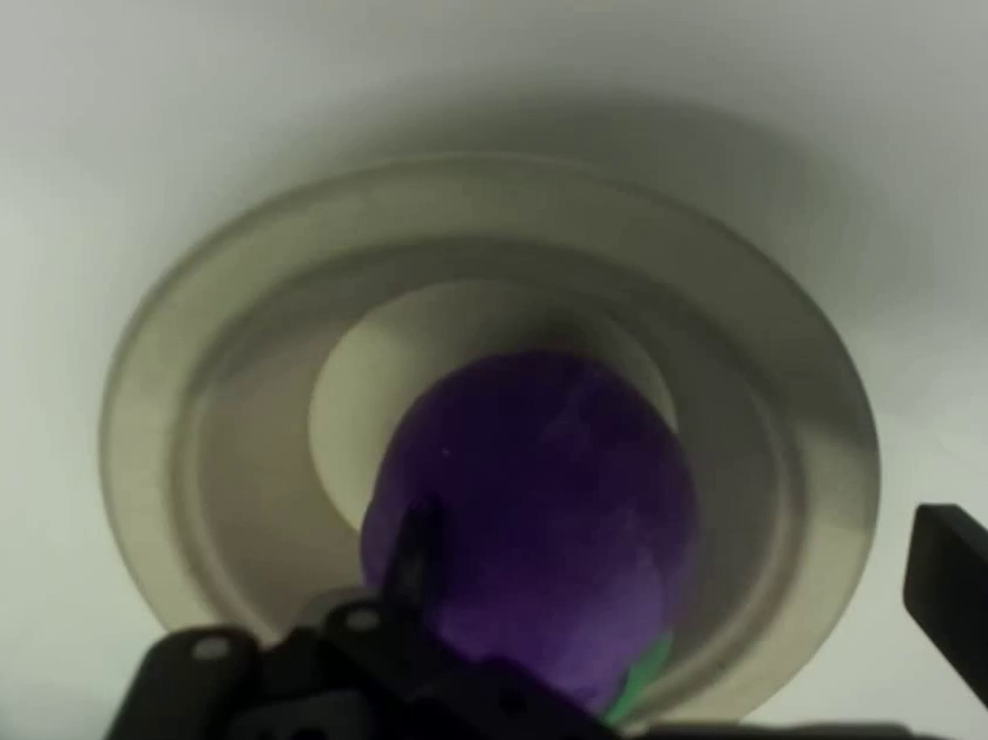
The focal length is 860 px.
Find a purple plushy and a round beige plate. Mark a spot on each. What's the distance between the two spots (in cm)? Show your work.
Purple plushy: pixel (545, 470), depth ≈ 15.4 cm
Round beige plate: pixel (146, 448), depth ≈ 18.3 cm
Offset across the image ≈ 8.3 cm
Depth offset = 18.3 - 15.4 = 2.9 cm
Straight-line distance = √(offset across the image² + depth offset²) = √(8.3² + 2.9²) = 8.8 cm
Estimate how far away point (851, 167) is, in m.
0.172
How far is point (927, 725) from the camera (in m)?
0.252
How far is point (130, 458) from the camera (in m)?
0.184
